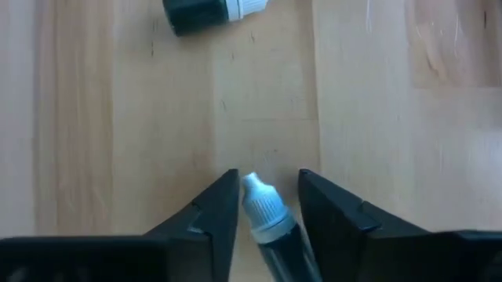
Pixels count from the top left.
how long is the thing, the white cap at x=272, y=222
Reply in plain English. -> The length of the white cap at x=272, y=222 is about 2.7 cm.
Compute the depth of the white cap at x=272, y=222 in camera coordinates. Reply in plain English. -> The z-distance from the camera to the white cap at x=272, y=222 is 8.9 cm.
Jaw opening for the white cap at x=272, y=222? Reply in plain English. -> The real-world width of the white cap at x=272, y=222 is close to 1.4 cm.
